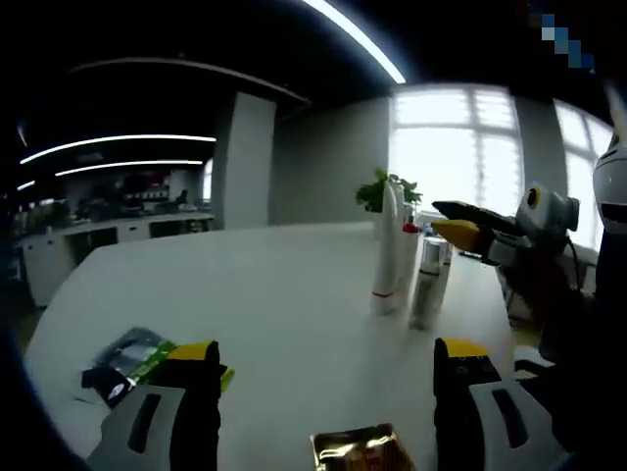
* **farther item, the surface at [335, 333] vs the surface at [349, 118]:** surface at [349, 118]
* **the surface at [420, 121] range from camera (meters):** 2.07
* **camera range to the surface at [293, 219] (meters):** 3.75
* **measured distance the surface at [420, 121] to the surface at [167, 230] (meters):** 3.71
* **camera range to the surface at [167, 230] (meters):** 2.33
* **distance the surface at [335, 333] to the surface at [267, 372] (meters):** 0.10
* **Euclidean distance the surface at [245, 151] to the surface at [349, 118] (meters):** 1.66
